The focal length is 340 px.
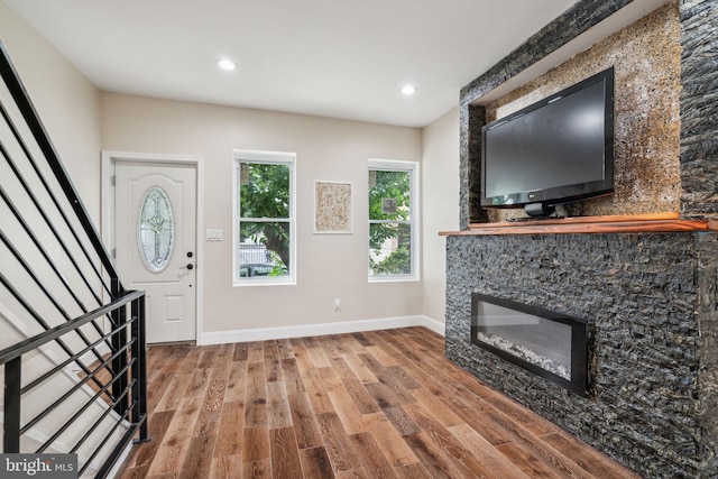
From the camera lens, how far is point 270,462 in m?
1.78

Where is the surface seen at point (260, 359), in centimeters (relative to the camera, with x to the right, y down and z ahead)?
(-94, 115, 326)

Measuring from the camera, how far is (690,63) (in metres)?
1.56

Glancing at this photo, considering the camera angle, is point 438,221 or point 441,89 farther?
point 438,221

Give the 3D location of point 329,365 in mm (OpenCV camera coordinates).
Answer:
(-272, 1149, 3117)

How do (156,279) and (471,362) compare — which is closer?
(471,362)

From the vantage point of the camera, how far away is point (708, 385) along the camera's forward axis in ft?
4.72

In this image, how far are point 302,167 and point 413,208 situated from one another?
5.10 feet

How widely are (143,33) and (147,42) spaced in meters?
0.11

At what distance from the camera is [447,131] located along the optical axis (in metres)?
3.94

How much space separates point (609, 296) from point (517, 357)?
2.76 feet

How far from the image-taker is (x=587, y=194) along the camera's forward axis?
6.78 ft

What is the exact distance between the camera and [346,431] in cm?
207

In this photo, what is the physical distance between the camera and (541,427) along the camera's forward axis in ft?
6.89

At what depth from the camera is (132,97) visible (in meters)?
3.51

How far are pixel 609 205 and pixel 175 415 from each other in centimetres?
310

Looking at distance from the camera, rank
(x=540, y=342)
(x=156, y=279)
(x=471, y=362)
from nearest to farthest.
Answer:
(x=540, y=342), (x=471, y=362), (x=156, y=279)

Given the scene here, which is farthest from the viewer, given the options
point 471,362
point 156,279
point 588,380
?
point 156,279

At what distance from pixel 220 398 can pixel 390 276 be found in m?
2.56

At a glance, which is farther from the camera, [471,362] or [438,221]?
[438,221]

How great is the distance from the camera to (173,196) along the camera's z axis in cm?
367

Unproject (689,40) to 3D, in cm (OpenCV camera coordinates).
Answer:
(153, -92, 158)

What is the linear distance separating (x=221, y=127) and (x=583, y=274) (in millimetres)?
3625
